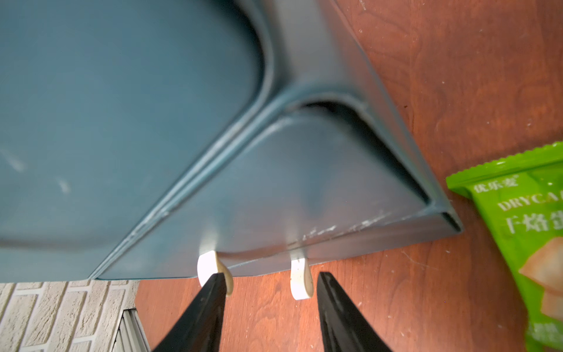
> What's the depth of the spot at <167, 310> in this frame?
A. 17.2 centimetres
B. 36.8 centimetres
B. 36.8 centimetres
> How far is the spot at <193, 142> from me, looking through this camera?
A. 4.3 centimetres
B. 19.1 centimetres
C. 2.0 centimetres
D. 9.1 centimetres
A. 4.3 centimetres
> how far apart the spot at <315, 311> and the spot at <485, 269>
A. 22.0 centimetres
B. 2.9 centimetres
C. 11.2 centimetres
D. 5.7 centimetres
C. 11.2 centimetres
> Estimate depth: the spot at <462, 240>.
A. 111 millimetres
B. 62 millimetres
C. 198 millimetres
A. 111 millimetres
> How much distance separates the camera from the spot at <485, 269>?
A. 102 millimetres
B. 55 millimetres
A. 102 millimetres
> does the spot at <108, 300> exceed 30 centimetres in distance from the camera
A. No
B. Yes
B. Yes
